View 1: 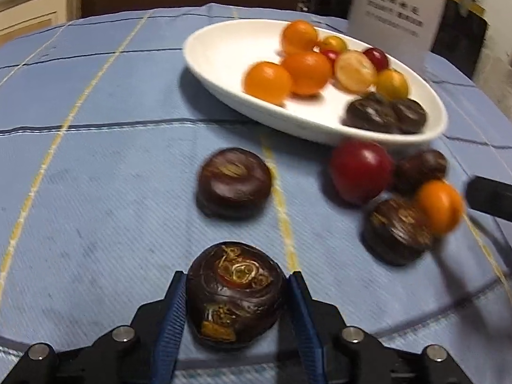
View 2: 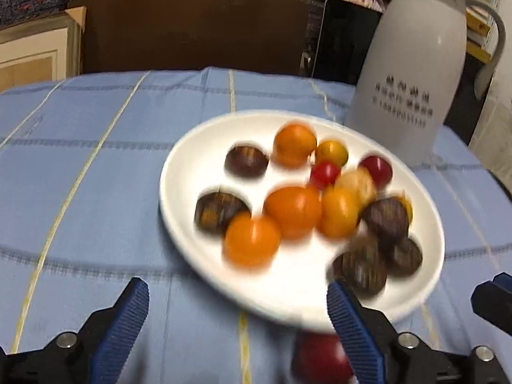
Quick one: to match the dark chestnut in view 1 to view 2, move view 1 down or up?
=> Up
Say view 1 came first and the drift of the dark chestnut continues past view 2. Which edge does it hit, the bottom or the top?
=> The top
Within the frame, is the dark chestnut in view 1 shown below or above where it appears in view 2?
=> Below
